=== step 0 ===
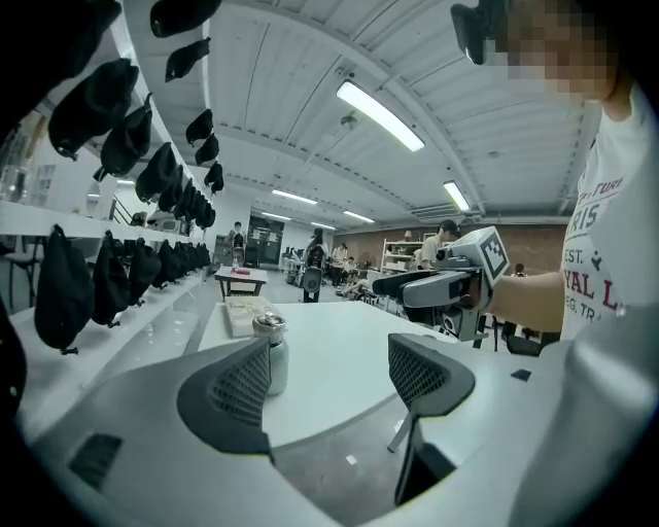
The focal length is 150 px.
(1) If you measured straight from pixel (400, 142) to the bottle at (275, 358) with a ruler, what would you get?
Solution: 2.82 m.
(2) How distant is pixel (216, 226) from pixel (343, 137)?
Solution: 4.30 m.
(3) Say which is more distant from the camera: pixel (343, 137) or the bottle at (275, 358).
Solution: Pixel (343, 137).
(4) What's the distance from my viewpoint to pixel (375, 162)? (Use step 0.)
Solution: 2.51 m.
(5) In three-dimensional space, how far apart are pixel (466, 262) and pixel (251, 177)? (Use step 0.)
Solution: 4.66 m.
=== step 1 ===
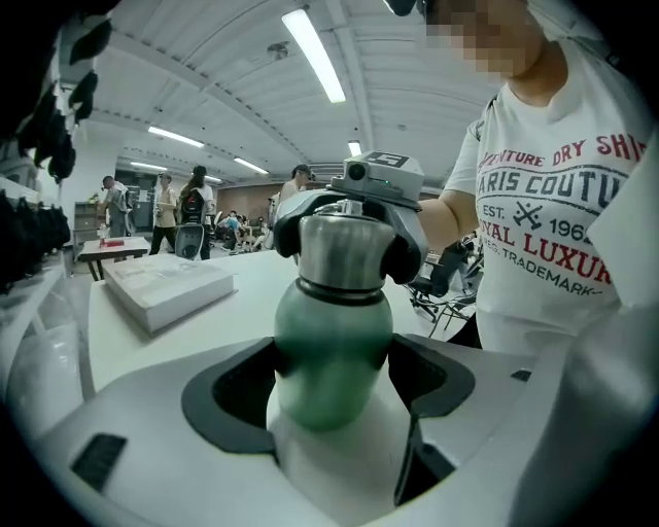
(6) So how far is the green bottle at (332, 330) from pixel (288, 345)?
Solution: 0.03 m.
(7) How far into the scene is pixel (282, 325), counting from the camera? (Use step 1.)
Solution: 0.09 m.
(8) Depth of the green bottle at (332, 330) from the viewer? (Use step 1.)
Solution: 0.08 m.
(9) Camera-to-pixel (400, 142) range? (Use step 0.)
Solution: 1.89 m.
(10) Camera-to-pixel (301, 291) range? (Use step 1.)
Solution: 0.09 m.
